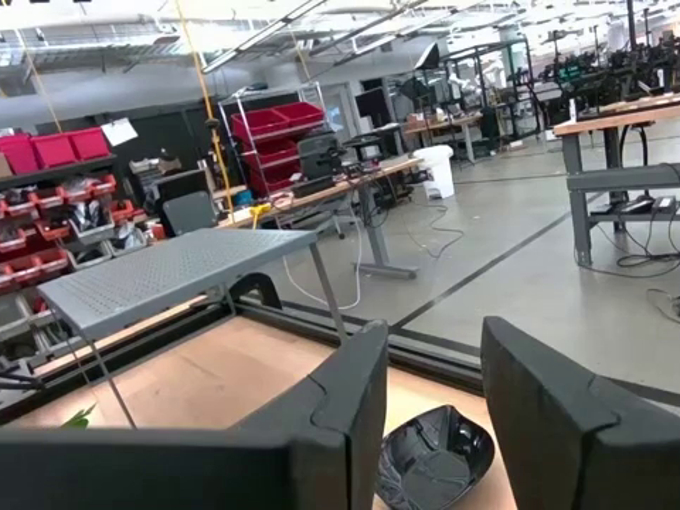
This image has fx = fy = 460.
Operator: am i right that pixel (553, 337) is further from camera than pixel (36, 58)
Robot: no
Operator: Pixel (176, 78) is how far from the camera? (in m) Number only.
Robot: 4.69
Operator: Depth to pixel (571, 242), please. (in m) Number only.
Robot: 2.94
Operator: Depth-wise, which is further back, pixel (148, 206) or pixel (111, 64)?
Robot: pixel (111, 64)
